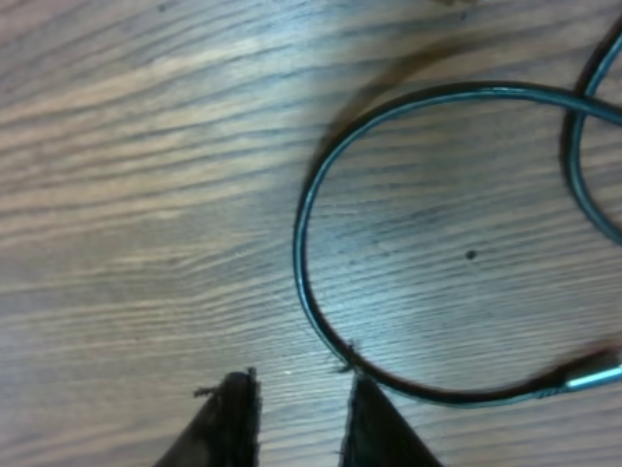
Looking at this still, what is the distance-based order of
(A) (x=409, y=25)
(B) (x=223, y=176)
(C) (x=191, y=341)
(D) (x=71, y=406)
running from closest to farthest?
1. (A) (x=409, y=25)
2. (B) (x=223, y=176)
3. (C) (x=191, y=341)
4. (D) (x=71, y=406)

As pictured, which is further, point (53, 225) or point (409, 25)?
point (53, 225)

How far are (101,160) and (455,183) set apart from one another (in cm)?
13.0

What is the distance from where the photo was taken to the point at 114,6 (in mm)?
143

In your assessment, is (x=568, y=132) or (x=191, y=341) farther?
(x=191, y=341)

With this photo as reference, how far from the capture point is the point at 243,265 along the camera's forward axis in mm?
183

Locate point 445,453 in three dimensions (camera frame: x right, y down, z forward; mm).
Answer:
(67, 109, 222)

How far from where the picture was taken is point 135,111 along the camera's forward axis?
158mm

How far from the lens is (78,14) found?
0.14 metres

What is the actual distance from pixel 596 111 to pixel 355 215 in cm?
8.3

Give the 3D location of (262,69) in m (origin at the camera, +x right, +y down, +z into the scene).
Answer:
(-0.016, -0.053, 0.147)

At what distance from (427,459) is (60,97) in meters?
0.17

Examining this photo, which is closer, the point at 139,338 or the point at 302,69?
the point at 302,69

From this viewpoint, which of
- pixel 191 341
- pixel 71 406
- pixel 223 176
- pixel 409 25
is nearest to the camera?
pixel 409 25

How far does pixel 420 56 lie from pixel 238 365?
6.00 inches

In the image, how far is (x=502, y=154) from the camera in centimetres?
15.0

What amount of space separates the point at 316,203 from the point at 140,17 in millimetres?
85

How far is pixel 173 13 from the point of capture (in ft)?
0.47

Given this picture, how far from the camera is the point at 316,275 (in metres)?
0.18

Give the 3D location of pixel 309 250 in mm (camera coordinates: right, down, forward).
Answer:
(-1, 7, 176)

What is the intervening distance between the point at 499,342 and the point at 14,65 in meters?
0.21

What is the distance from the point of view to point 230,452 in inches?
2.42

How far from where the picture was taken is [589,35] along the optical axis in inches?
5.14
